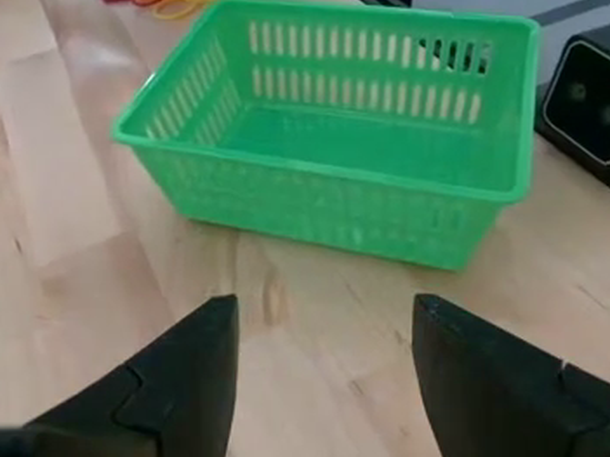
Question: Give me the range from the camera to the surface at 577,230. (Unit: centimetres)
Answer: 24.1 centimetres

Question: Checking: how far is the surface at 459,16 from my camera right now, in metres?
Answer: 0.251 metres

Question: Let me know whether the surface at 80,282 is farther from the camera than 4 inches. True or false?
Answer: True

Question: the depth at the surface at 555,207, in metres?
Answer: 0.250 metres

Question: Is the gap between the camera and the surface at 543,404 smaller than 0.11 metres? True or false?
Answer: True

